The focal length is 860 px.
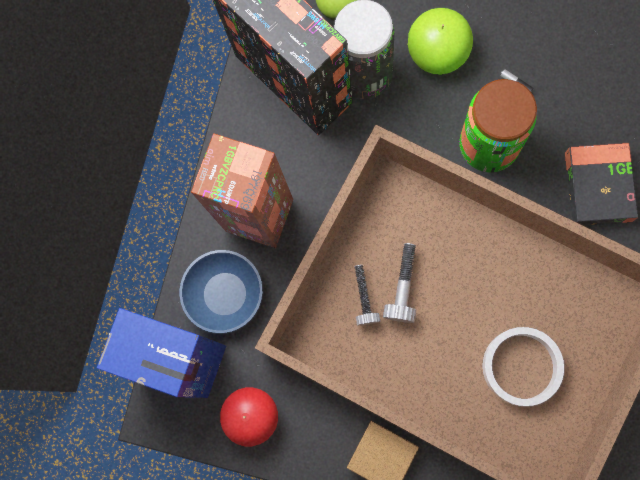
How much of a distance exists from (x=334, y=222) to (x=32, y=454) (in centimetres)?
105.9

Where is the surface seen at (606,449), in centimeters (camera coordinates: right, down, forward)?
(31.3, 22.9, 93.8)

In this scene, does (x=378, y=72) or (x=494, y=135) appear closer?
(x=494, y=135)

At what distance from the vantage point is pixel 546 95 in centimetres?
109.5

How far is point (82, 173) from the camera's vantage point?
5.034 ft

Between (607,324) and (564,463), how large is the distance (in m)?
0.173

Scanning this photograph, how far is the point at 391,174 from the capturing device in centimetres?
108.5

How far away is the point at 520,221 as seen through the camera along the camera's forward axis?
1.054 metres

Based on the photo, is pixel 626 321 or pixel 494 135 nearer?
pixel 494 135

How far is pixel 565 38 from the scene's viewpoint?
1107 mm

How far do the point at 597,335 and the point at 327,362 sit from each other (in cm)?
32.7

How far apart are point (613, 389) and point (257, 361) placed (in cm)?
42.5

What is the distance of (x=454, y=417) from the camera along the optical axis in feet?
3.362

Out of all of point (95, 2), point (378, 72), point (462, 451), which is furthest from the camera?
point (95, 2)

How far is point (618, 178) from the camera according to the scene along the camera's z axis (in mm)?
1042

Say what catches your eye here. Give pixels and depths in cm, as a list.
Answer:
- box [292,55]: 91.6 cm

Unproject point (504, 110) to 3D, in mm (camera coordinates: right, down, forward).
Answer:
(205, -144, 953)

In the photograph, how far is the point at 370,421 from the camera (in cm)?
103.3
